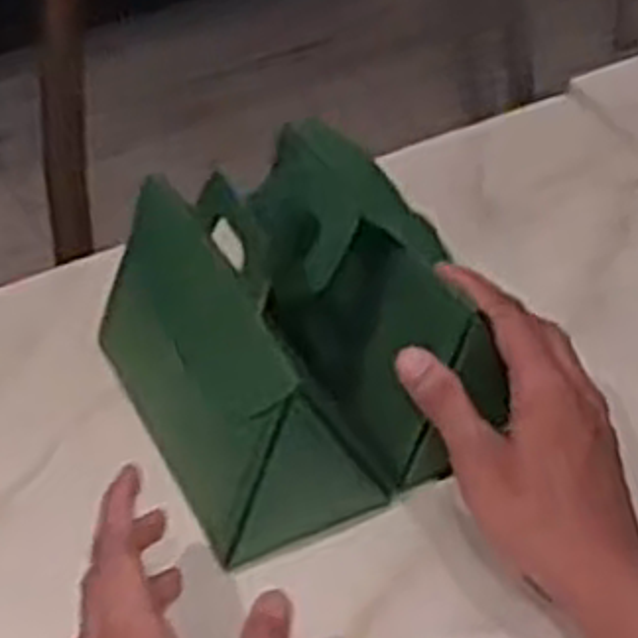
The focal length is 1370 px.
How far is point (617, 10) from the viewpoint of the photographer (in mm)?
1344

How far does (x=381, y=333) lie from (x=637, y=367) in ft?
0.464

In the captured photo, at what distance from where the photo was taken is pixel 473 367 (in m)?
0.588

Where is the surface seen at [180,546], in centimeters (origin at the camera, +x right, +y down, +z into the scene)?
(-6.2, 10.2, 61.2)

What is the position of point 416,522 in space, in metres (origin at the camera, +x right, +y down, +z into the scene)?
(0.044, 0.093, 0.617)

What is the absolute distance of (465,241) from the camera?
2.500 ft

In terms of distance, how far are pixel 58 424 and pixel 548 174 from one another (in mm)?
322

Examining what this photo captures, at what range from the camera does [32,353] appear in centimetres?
71.2

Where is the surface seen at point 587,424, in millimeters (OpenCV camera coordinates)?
(114, 45, 571)

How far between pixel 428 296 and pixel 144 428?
16.1 centimetres

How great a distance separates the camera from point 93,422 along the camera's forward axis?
67.2 cm

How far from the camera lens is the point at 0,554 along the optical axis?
0.626 metres

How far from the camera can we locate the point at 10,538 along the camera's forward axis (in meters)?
0.631

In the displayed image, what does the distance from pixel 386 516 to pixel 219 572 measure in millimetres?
79

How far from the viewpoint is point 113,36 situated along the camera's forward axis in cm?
229.6

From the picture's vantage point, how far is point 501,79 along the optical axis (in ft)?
4.164
